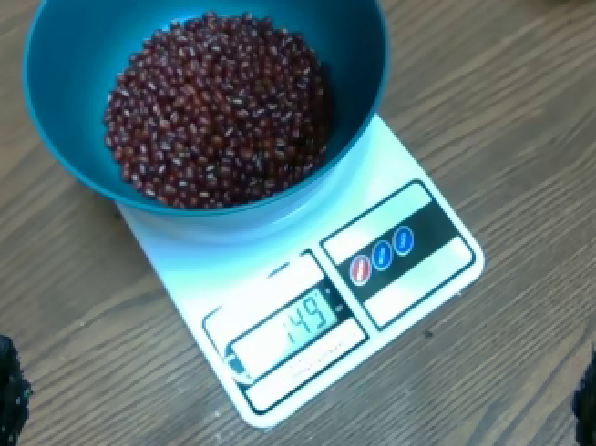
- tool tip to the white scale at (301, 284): 21.6 centimeters
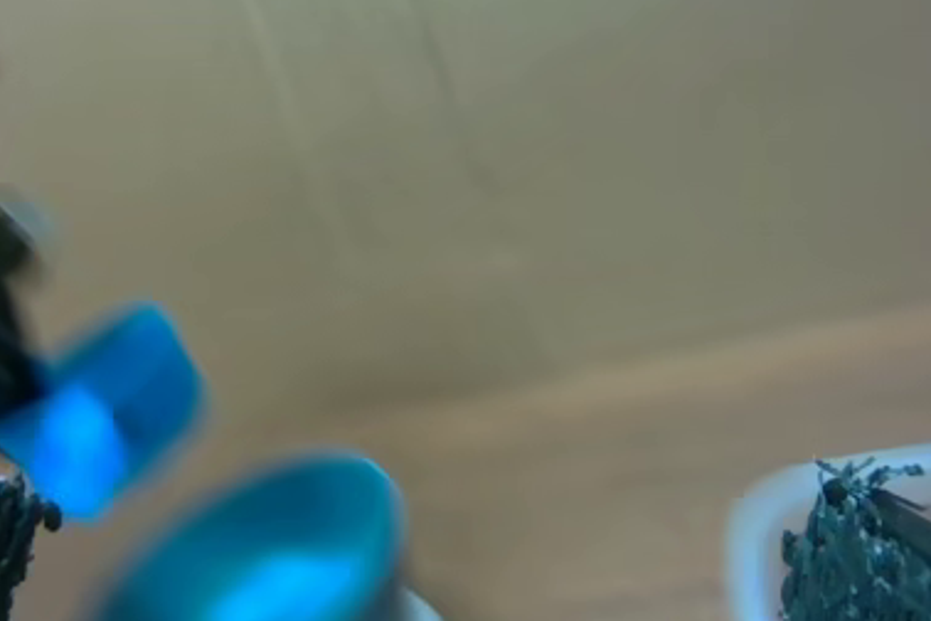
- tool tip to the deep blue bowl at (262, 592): 41.4 centimeters
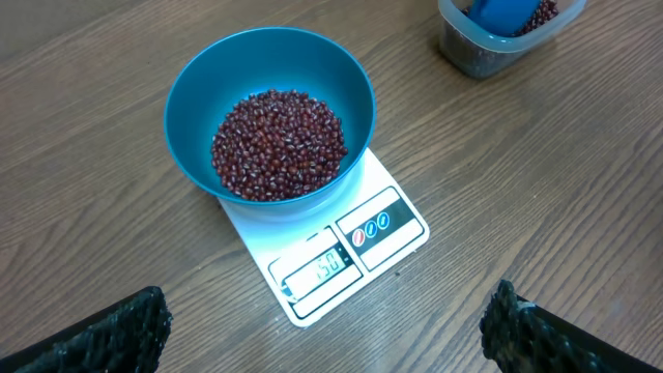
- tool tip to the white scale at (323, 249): 21.2 centimeters
